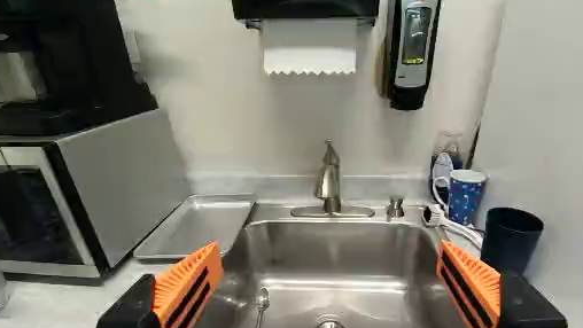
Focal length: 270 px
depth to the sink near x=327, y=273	86 cm
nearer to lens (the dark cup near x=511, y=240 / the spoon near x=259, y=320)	the dark cup
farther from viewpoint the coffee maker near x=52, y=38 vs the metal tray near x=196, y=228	the metal tray
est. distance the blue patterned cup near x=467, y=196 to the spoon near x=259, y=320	65 cm
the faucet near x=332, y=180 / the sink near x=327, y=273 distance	36 cm
